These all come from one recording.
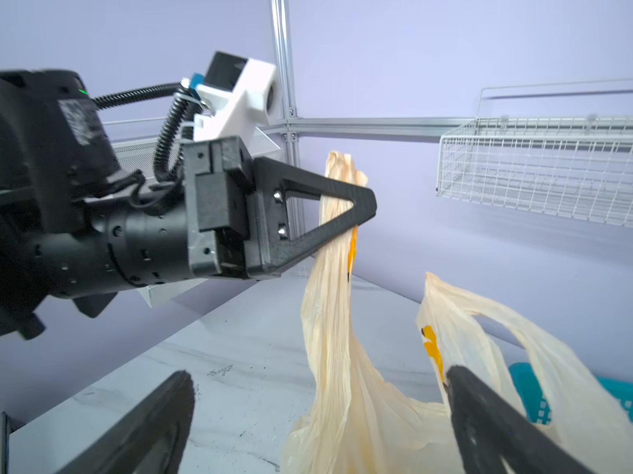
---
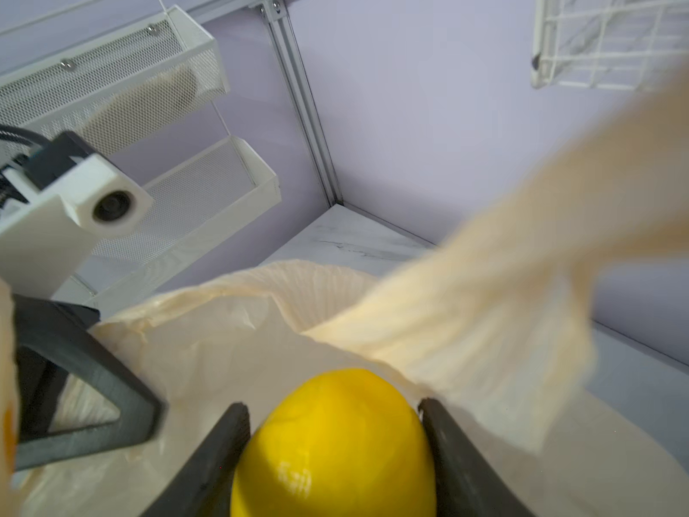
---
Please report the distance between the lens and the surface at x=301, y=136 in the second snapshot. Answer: 23.6 inches
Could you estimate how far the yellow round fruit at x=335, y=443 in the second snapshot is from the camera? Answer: 2.8 inches
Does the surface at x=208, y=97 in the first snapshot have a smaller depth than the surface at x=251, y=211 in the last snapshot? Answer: Yes
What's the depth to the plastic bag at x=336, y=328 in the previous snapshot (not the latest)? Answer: 6.3 inches
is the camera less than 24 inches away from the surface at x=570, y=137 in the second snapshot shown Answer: Yes
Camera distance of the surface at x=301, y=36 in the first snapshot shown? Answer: 25.6 inches
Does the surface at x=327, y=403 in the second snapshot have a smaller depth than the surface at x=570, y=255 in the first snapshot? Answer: Yes
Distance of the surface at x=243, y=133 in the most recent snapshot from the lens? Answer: 20.6 inches
